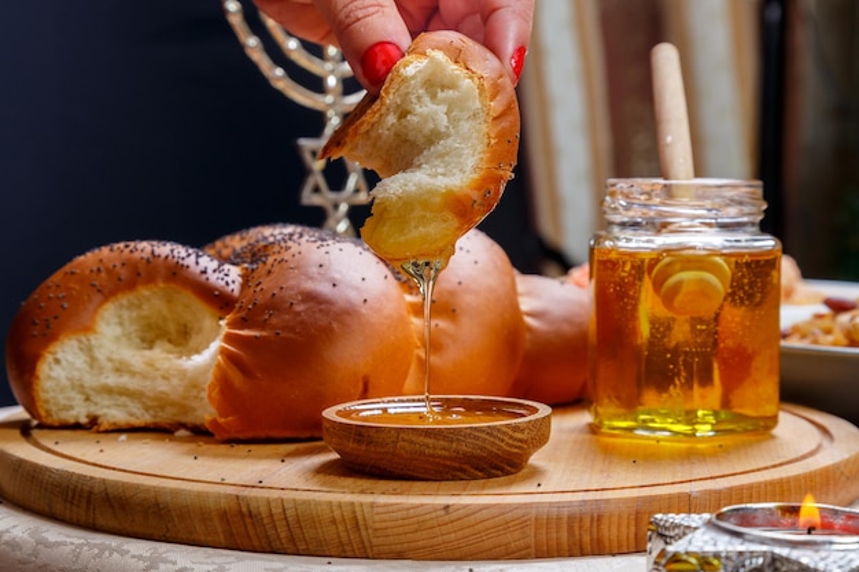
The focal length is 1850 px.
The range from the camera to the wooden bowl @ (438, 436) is 661 mm.
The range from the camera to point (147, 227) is 1141 mm.
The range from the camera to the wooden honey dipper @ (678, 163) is 775 mm.
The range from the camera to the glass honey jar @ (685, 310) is 745 mm.
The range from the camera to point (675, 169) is 774 mm.
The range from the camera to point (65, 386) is 782 mm.
